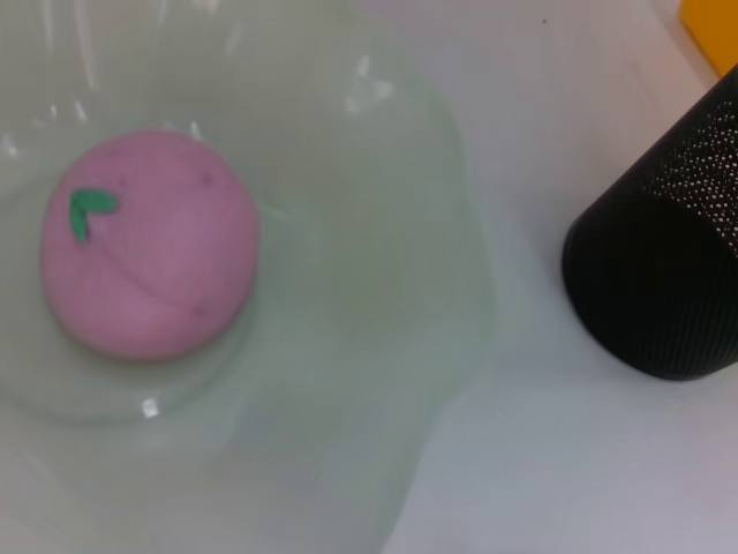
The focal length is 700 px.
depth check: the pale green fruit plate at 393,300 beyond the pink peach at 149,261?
yep
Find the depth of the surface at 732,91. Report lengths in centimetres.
19.5 cm
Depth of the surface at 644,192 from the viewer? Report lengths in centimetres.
23.0 cm
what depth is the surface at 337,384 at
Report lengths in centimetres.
23.4 cm
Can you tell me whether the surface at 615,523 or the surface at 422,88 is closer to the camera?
the surface at 615,523
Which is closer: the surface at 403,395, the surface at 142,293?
the surface at 142,293
